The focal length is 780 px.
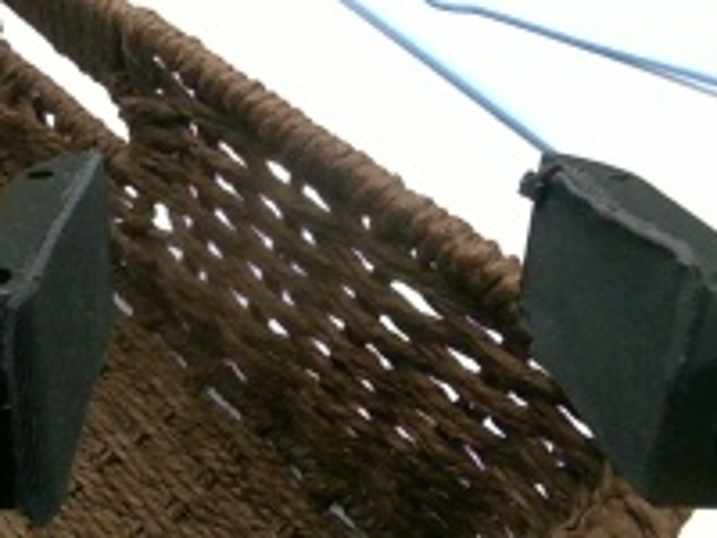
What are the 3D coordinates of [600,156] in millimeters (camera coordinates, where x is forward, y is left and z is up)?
(331, -98, 46)

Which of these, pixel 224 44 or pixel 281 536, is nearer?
pixel 281 536

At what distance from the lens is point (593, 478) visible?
135 millimetres

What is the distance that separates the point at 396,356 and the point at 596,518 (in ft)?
0.201

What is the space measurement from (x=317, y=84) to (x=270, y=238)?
0.177 m

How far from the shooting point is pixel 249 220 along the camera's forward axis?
183 mm

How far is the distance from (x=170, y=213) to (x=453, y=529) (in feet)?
0.352

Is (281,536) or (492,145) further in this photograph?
(492,145)

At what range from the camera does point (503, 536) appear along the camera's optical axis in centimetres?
16.8

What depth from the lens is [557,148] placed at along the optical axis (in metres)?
0.330

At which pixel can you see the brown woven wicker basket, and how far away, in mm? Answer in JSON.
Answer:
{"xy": [263, 227], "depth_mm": 180}

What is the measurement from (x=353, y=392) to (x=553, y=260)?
8.2 cm

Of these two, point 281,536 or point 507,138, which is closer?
point 281,536

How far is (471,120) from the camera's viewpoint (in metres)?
0.336

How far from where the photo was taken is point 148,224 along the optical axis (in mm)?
213

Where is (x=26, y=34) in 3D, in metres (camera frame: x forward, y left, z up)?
(0.337, 0.150, 0.107)

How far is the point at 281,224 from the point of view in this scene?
0.174 m

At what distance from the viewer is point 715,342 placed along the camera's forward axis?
82 mm
